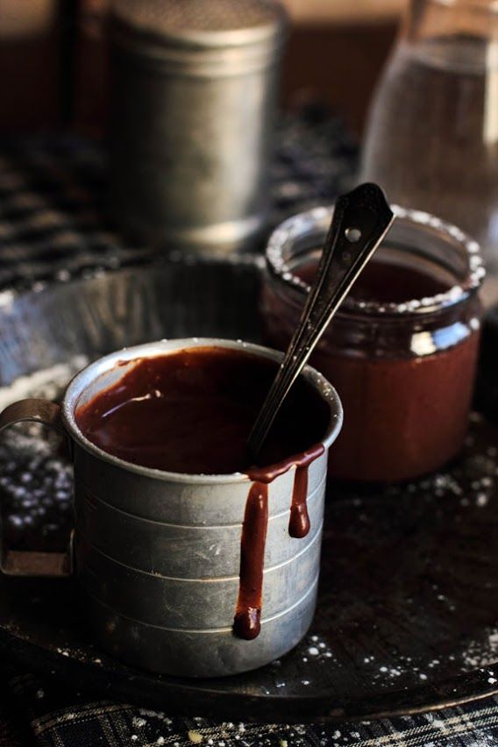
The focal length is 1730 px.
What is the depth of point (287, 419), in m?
0.52
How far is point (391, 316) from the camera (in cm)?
55.8
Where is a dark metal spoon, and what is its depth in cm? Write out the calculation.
Pixel: (329, 289)
Endpoints: (250, 452), (379, 187)
Apparent size = √((379 − 250)² + (452 − 187)²) = 295 px
Actual size ≈ 8.7 cm
Distance = focal length × actual size ÷ apparent size = 1730 × 8.7 ÷ 295 = 51.0 cm
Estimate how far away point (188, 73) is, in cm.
79.2
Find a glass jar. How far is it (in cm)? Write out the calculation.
Pixel: (390, 341)
Endpoints: (330, 209), (422, 473)
Apparent size = √((422 − 330)² + (473 − 209)²) = 280 px
Actual size ≈ 9.3 cm
Distance = focal length × actual size ÷ apparent size = 1730 × 9.3 ÷ 280 = 57.5 cm
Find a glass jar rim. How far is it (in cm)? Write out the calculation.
Pixel: (373, 307)
Endpoints: (267, 245), (485, 275)
Apparent size = √((485 − 267)² + (275 − 245)²) = 220 px
Actual size ≈ 7.6 cm
Distance = focal length × actual size ÷ apparent size = 1730 × 7.6 ÷ 220 = 59.8 cm
